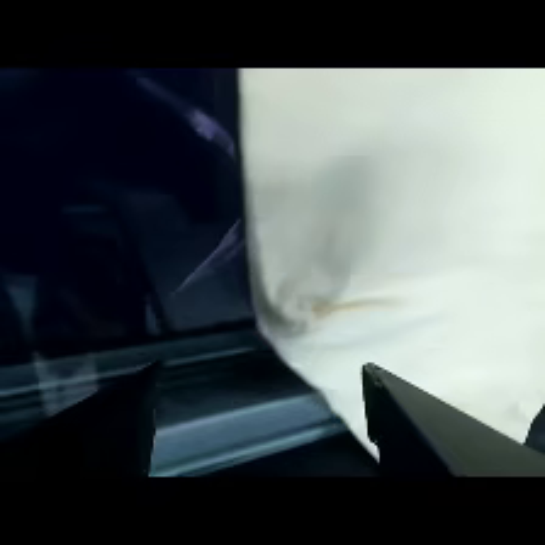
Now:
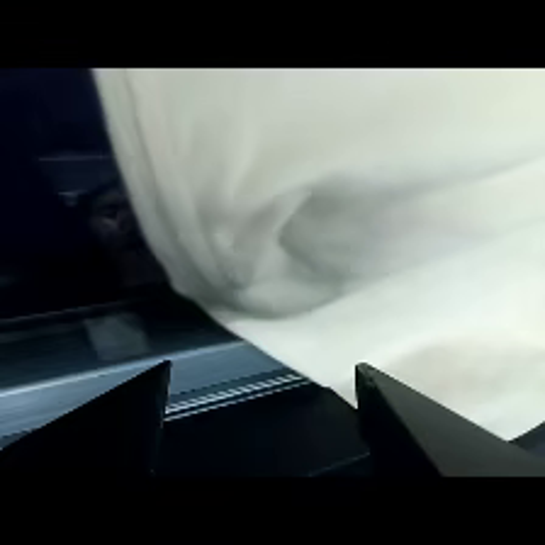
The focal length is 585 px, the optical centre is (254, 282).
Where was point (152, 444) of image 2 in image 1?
on the gripper
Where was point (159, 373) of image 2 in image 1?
on the gripper
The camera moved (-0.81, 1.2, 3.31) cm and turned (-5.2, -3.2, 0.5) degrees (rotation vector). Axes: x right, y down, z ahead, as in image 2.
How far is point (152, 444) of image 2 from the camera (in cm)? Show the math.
In image 1: it moves with the camera, so can't triangulate
Depth ≈ 13.7 cm
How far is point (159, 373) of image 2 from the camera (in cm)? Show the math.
In image 1: it moves with the camera, so can't triangulate
Depth ≈ 14.5 cm
